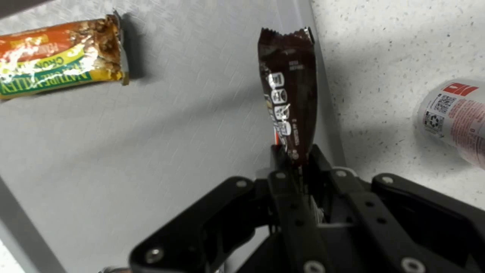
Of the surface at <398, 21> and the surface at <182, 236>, the surface at <182, 236> is higher.
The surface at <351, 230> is 0.150 metres above the counter.
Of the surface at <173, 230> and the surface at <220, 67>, the surface at <220, 67> is lower.
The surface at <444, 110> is 0.030 metres above the counter.
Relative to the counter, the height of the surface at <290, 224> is 0.153 metres.
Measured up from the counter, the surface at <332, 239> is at 0.154 metres.
